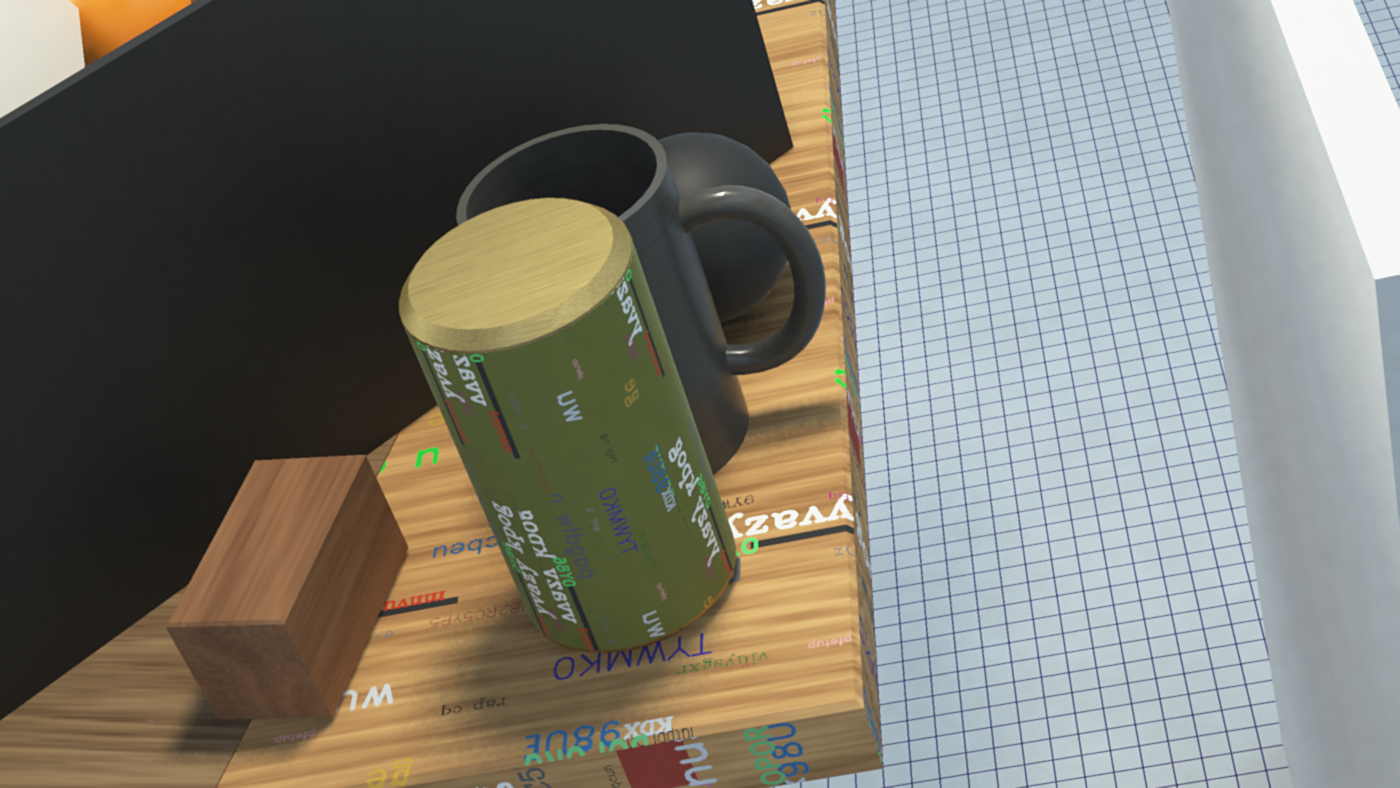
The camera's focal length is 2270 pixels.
From where the camera stands, is the can located at column 571, row 422 or the spot at pixel column 184, row 262 closer?
The can located at column 571, row 422.

I'd like the distance from the camera to the block located at column 289, row 588. (in inches)
25.9 in.

How far apart are the can located at column 571, row 422 and the spot at pixel column 14, row 470 in real space, point to point? (in inches)
7.5 in.

distance camera the spot at pixel column 361, row 736
(in inches)
26.2 in.

